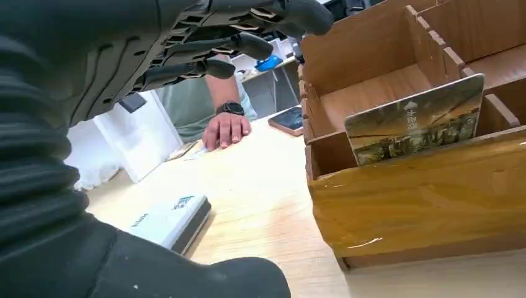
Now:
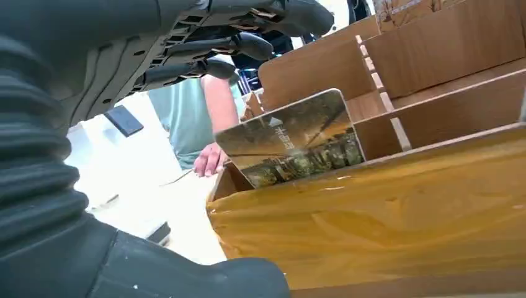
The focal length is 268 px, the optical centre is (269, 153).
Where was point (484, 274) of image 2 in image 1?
out of view
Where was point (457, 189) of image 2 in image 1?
out of view
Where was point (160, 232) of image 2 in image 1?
[202, 211]
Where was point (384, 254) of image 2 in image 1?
[481, 217]
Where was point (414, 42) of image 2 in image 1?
[471, 13]
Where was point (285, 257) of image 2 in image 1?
[383, 225]
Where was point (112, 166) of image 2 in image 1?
[117, 144]
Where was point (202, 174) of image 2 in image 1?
[213, 147]
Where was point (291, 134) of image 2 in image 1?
[420, 116]
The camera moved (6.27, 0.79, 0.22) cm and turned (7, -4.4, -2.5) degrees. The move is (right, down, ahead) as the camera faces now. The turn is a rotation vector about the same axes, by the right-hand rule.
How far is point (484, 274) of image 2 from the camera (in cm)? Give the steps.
Same point in image 1: out of view, so can't triangulate
Depth by eye ≈ 10.7 cm
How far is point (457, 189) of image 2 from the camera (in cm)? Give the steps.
Same point in image 1: out of view, so can't triangulate
Depth by eye ≈ 9.8 cm
